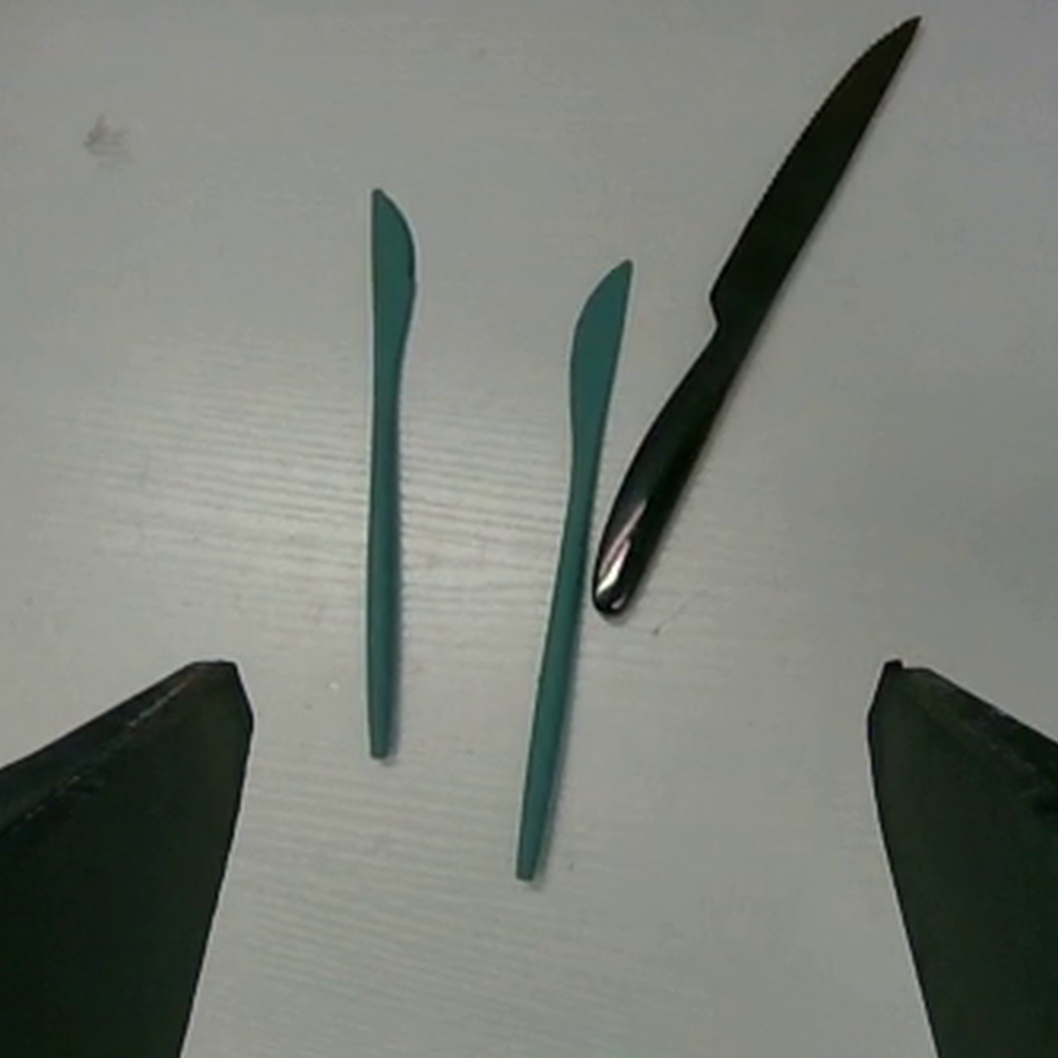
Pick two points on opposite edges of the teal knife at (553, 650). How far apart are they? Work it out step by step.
Real size ≈ 18.2 cm
Endpoints: (522, 879), (606, 276)
Apparent size = √((606 - 522)² + (879 - 276)²) = 609 px
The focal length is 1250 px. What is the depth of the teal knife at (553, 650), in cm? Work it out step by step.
Distance from the camera = focal length · real size / apparent size = 1250 · 18.2 / 609 = 37.4 cm
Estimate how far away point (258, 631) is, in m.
0.376
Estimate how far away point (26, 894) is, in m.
0.091
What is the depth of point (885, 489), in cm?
35.2
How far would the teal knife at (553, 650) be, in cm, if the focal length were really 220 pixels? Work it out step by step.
Distance from the camera = focal length · real size / apparent size = 220 · 18.2 / 609 = 6.6 cm
